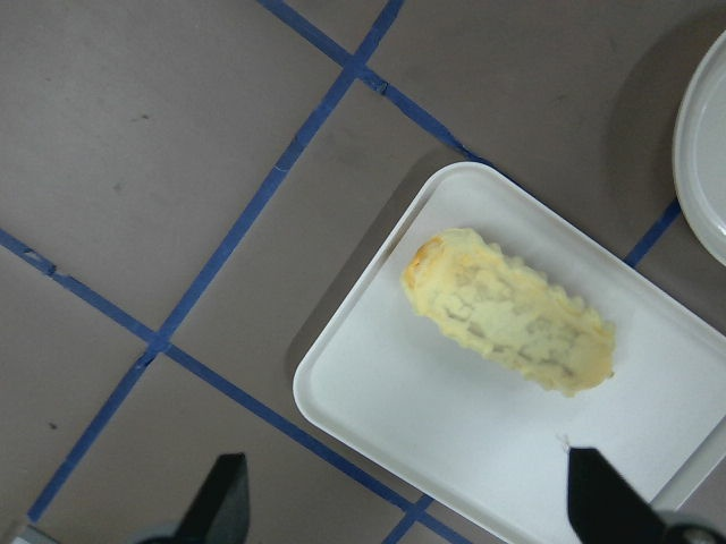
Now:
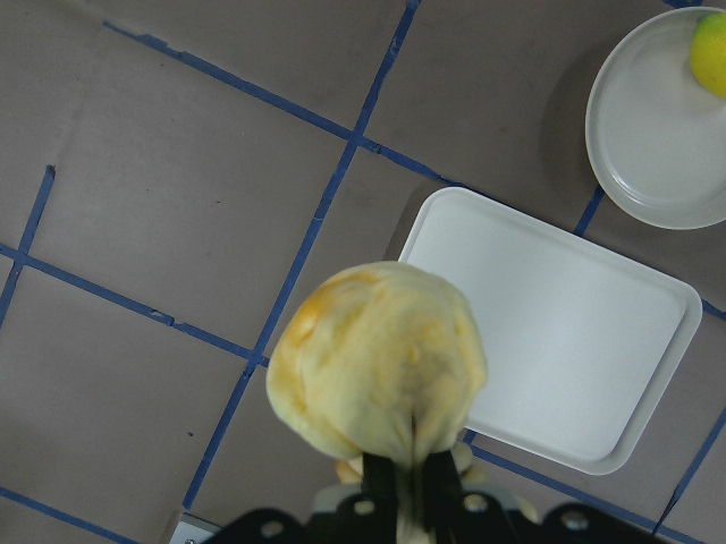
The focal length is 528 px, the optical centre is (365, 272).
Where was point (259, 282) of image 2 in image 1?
[182, 240]
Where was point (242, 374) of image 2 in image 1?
[136, 361]
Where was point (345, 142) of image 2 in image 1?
[339, 68]
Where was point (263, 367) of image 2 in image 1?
[167, 357]
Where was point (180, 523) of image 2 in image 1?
[18, 538]
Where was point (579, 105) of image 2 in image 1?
[670, 87]
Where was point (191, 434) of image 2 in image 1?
[53, 426]
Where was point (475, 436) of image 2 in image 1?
[432, 503]
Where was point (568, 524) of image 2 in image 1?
on the gripper
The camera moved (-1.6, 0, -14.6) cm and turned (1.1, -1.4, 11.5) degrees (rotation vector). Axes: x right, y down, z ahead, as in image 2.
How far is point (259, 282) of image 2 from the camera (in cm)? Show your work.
Match in image 1: (182, 240)
Lens distortion: small
Without the rotation = (182, 240) rotated by (-1.1, 1.4, -11.5) degrees = (195, 286)
Disparity in x = 195 − 259 = -64 px
Pixels from centre = 195 − 365 = -170 px
Depth = (focal length × move right − pixels from centre × move ahead) / disparity = (528 × (-1.6) − (-170) × (-14.6)) / (-64) = (-844.8 − 2482) / (-64) = -3326.8 / (-64) = 52.0 cm
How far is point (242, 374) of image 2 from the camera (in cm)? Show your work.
Match in image 1: (136, 361)
Lens distortion: small
Without the rotation = (136, 361) rotated by (-1.1, 1.4, -11.5) degrees = (173, 413)
Disparity in x = 173 − 242 = -69 px
Pixels from centre = 173 − 365 = -192 px
Depth = (focal length × move right − pixels from centre × move ahead) / disparity = (528 × (-1.6) − (-192) × (-14.6)) / (-69) = (-844.8 − 2803.2) / (-69) = -3648 / (-69) = 52.9 cm
